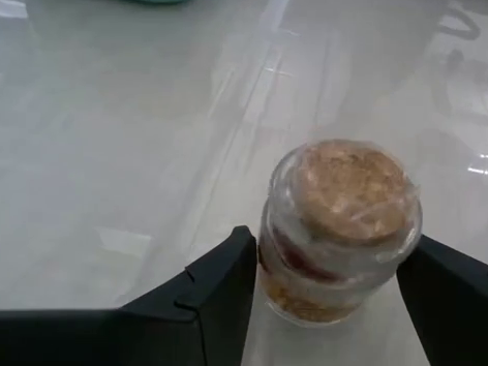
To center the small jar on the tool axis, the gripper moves 0 centimetres to the right and 2 centimetres up.
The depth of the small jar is 8 centimetres.
